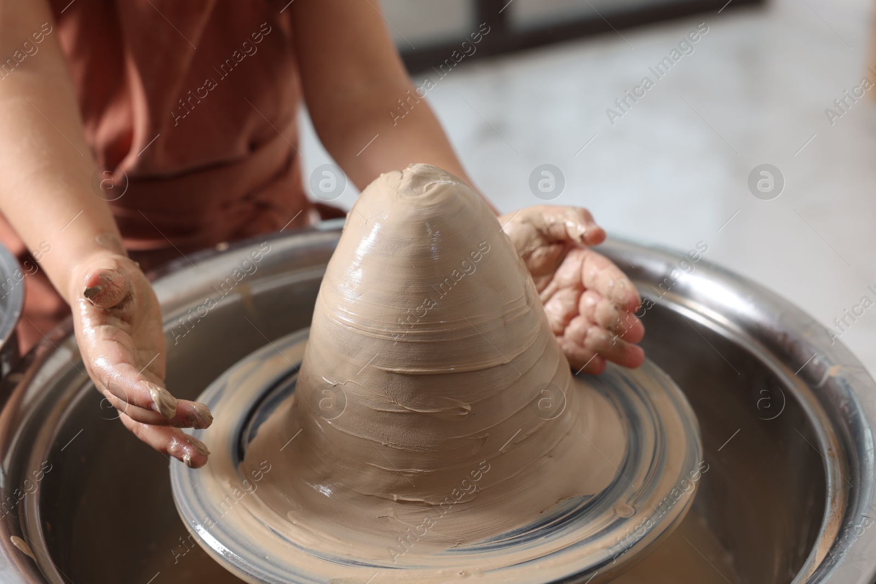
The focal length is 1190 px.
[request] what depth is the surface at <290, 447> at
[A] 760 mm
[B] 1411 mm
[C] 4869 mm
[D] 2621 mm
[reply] [A] 760 mm
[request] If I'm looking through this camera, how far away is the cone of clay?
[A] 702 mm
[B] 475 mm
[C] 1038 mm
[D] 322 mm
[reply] [A] 702 mm
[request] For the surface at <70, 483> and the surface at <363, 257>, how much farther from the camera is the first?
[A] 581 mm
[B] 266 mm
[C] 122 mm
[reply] [C] 122 mm
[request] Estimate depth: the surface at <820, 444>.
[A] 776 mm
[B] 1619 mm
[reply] [A] 776 mm
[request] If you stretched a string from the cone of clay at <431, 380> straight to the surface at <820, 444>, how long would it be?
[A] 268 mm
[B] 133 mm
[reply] [A] 268 mm
